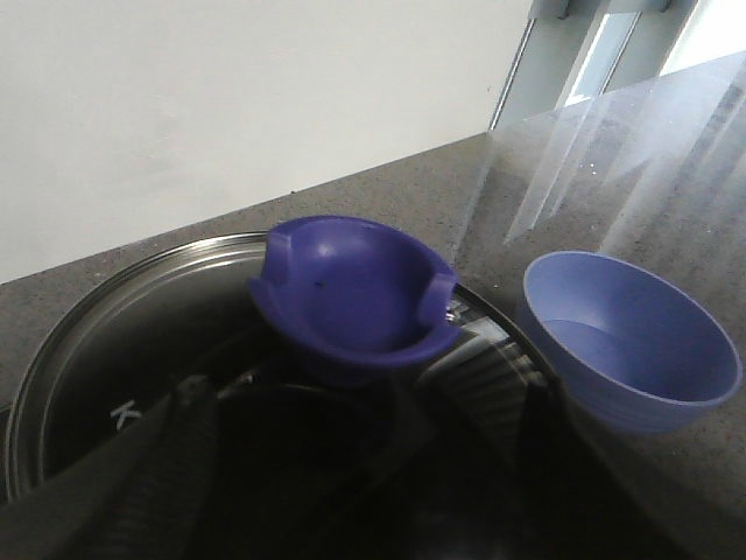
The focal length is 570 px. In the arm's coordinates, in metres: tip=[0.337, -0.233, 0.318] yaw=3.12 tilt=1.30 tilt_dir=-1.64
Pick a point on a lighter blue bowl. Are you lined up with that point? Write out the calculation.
Lighter blue bowl: at (644, 358)
Where the gripper would land if it went straight down: (337, 535)
Gap right in the image ~ 0.245 m
Gap up in the image ~ 0.231 m
Image right, in the arm's axes = (cos(yaw), sin(yaw)) = (cos(3.12), sin(3.12)) = (-1.000, 0.022)
Image up, in the arm's axes = (-sin(yaw), cos(yaw)) = (-0.022, -1.000)
Move = gap right * image right + gap up * image up = 0.245 * (-1.000, 0.022) + 0.231 * (-0.022, -1.000) = (-0.250, -0.226) m
Target = tip + move = (0.337, -0.233) + (-0.250, -0.226) = (0.087, -0.459) m
Length of the move = sqrt((-0.250)**2 + (-0.226)**2) = 0.337 m
Lined up (within 0.02 m)? 0.337 >= 0.02, so no
